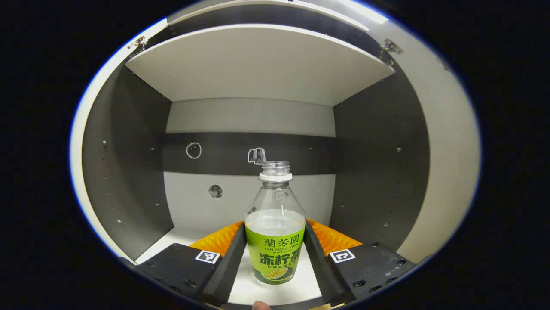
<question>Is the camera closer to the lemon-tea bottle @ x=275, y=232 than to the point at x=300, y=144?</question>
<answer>Yes</answer>
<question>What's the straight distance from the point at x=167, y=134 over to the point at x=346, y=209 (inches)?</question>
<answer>21.6 inches</answer>
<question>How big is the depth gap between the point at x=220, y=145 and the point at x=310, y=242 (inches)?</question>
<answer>9.0 inches</answer>
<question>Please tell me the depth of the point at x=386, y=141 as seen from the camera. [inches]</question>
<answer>7.7 inches</answer>
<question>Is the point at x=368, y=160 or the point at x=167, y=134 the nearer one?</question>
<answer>The point at x=368, y=160</answer>
